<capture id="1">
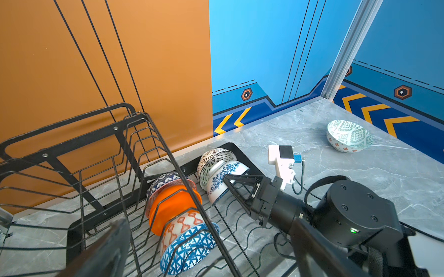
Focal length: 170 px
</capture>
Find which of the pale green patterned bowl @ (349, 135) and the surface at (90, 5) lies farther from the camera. pale green patterned bowl @ (349, 135)
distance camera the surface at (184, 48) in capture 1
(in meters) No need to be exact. 0.39
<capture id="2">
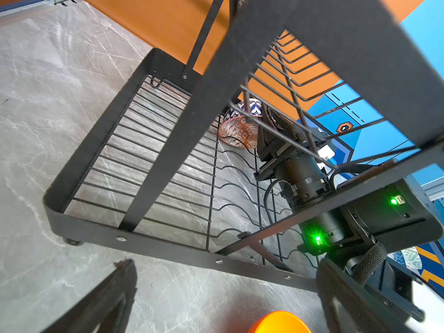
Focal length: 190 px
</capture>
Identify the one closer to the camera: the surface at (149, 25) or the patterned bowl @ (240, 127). patterned bowl @ (240, 127)
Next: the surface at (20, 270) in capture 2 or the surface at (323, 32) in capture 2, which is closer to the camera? surface at (323, 32) in capture 2
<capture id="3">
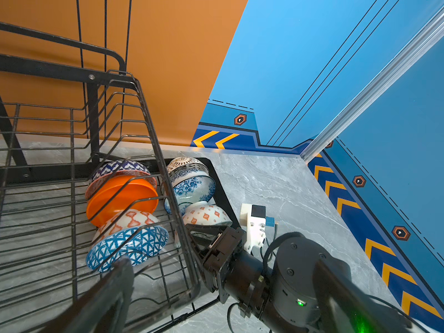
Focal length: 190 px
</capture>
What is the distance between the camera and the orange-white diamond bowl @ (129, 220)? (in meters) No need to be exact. 0.27
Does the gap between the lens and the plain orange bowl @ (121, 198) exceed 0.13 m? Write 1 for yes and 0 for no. 1
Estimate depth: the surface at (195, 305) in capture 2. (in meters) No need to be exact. 0.22
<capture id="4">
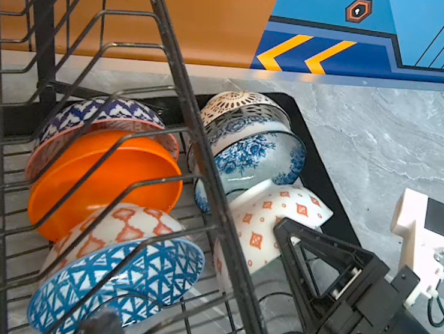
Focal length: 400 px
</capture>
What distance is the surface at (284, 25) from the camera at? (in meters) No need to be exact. 0.56
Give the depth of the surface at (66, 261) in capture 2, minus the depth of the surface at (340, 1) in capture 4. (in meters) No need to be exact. -0.36
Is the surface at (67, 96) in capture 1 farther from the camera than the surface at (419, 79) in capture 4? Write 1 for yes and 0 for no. 0
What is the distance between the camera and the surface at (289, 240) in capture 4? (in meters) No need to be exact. 0.32
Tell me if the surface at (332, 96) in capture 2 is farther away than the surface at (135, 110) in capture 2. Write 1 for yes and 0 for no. 1
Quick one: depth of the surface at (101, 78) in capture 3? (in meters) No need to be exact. 0.24
